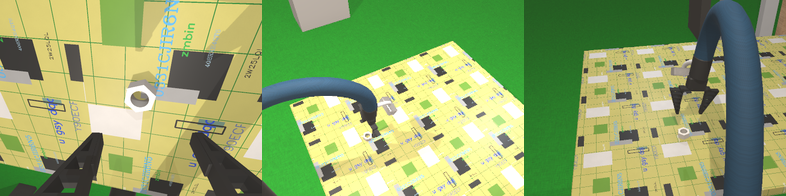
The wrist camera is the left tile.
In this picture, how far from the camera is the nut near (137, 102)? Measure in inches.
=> 6.8 in
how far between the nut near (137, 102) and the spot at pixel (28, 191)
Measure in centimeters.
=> 252.3 cm
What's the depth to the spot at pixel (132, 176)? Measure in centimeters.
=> 25.9 cm
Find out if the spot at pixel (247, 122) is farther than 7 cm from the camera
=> Yes
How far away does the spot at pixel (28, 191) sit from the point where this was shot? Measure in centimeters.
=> 189.2 cm
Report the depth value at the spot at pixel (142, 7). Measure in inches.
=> 5.2 in
